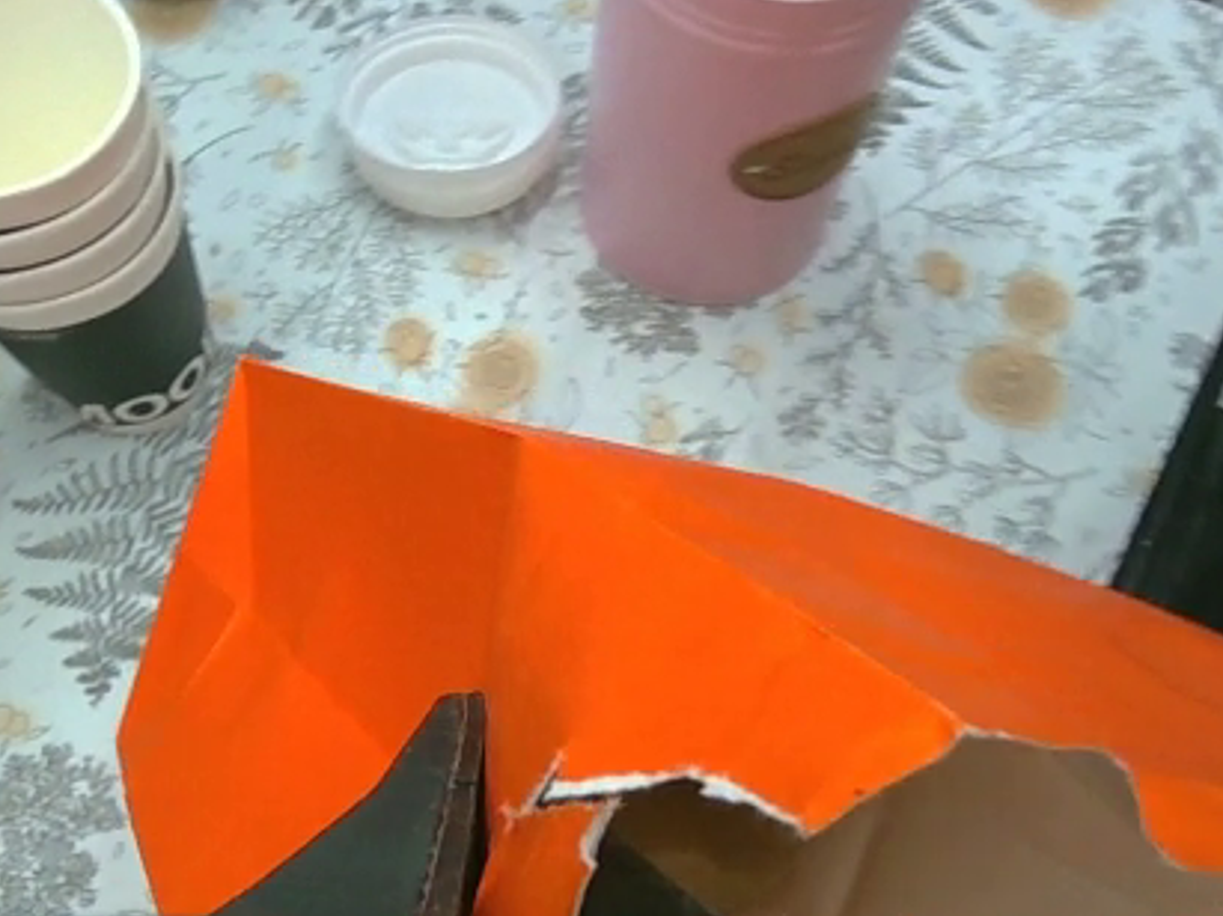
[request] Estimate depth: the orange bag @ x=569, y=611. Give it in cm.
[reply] 11.2 centimetres.
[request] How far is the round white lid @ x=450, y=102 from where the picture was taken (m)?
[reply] 0.485 metres.
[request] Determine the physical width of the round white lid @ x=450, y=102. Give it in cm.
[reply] 8.9 centimetres.
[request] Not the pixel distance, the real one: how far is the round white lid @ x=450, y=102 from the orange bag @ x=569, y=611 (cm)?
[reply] 42.7 centimetres.
